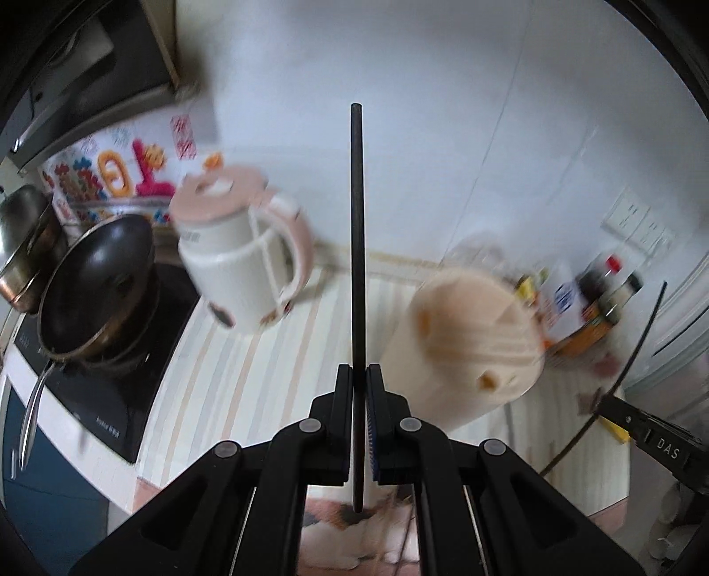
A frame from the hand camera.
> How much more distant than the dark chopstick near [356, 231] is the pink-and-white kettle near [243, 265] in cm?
About 20.0 centimeters.
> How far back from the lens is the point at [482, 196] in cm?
About 35.9 centimeters.
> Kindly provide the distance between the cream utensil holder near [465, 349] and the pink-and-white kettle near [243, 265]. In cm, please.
About 26.9 centimeters.
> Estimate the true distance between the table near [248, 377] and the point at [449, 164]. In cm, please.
About 43.2 centimeters.
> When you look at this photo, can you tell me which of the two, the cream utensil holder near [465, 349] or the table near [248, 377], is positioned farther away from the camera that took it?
The table.
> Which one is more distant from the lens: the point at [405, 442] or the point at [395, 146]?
The point at [395, 146].
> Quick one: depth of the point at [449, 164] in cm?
About 32.9 centimeters.
